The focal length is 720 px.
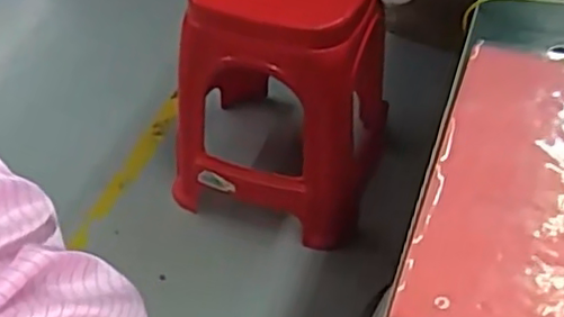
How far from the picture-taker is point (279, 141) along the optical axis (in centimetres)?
158.0

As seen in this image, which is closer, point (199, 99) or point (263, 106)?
point (199, 99)

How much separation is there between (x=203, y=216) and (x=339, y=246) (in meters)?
0.26

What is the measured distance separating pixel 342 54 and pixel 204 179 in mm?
357

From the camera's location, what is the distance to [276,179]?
1.25m

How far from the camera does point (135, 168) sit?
1.52 metres

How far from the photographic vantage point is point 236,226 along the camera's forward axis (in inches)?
53.28

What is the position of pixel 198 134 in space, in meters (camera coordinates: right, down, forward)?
(-0.148, -0.043, 1.270)

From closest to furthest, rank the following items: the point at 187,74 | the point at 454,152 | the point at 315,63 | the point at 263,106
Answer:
the point at 454,152, the point at 315,63, the point at 187,74, the point at 263,106

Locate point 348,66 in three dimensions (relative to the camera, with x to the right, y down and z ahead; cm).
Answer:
(10.1, -14.2, 112.9)

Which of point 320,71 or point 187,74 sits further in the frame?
point 187,74

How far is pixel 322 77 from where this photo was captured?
1105mm

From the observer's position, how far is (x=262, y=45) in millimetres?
1104

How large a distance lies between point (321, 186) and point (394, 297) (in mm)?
915

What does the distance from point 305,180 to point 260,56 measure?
235mm

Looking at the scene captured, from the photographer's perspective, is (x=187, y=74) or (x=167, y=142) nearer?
(x=187, y=74)

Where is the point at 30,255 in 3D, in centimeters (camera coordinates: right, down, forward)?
(-9.1, 3.5, 25.6)

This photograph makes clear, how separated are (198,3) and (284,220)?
420 mm

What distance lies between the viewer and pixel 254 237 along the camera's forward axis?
1.33 metres

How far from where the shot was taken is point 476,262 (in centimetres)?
33.5

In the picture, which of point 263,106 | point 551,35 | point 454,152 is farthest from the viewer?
point 263,106

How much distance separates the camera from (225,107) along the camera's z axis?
5.132 ft

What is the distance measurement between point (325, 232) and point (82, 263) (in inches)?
41.43
